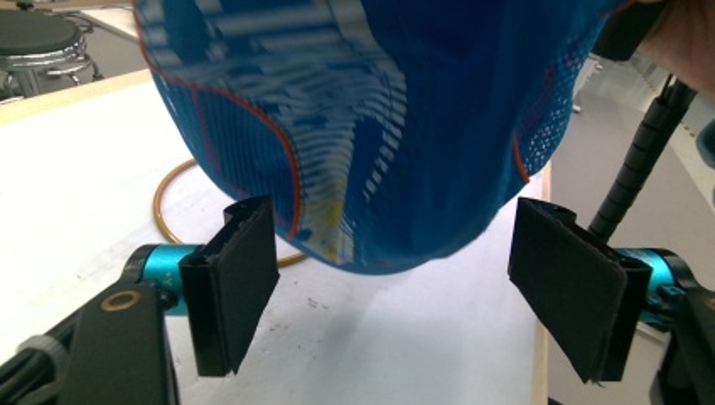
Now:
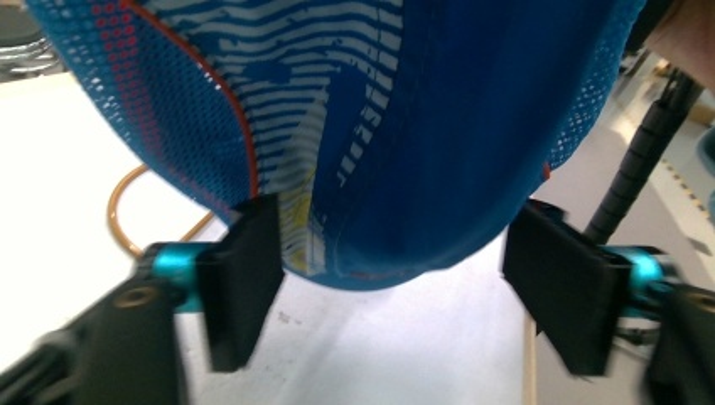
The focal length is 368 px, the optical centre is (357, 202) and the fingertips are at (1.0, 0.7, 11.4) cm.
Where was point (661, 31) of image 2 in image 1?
[651, 40]
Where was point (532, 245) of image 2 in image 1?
[539, 246]
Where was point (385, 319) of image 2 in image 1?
[404, 304]
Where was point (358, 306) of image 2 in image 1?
[379, 292]
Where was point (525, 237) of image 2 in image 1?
[532, 238]
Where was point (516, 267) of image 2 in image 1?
[523, 268]
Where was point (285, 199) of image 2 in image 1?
[320, 207]
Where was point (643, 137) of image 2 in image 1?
[645, 132]
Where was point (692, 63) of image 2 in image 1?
[679, 69]
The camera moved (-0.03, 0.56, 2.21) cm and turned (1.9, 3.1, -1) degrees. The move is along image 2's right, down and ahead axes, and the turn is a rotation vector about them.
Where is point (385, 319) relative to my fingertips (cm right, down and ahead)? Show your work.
Same point in image 1: (404, 304)
Lens distortion: small
With the camera's turn undone = (404, 304) rotated by (-1.9, -3.1, 1) degrees = (382, 317)
Disparity in x = 382 − 385 = -3 px, too small to triangulate
Depth by eye ≈ 26.5 cm
Right of the camera = (x − centre x) × depth / focal length = (385 − 357) × 26.5 / 368 = 2.0 cm
Down from the camera = (y − centre y) × depth / focal length = (319 − 202) × 26.5 / 368 = 8.4 cm
From the fingertips = (right, down, depth) − fingertips = (2.0, 8.4, 26.5) − (1.0, 0.7, 11.4) = (1.0, 7.7, 15.1) cm
Between the fingers? no
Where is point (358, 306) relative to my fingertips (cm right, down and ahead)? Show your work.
Same point in image 1: (379, 292)
Lens distortion: small
With the camera's turn undone = (379, 292) rotated by (-1.9, -3.1, 1) degrees = (357, 305)
Disparity in x = 357 − 358 = -1 px, too small to triangulate
Depth by eye ≈ 26.8 cm
Right of the camera = (x − centre x) × depth / focal length = (358 − 357) × 26.8 / 368 = 0.1 cm
Down from the camera = (y − centre y) × depth / focal length = (306 − 202) × 26.8 / 368 = 7.6 cm
From the fingertips = (right, down, depth) − fingertips = (0.1, 7.6, 26.8) − (1.0, 0.7, 11.4) = (-0.9, 6.9, 15.4) cm
Between the fingers? no
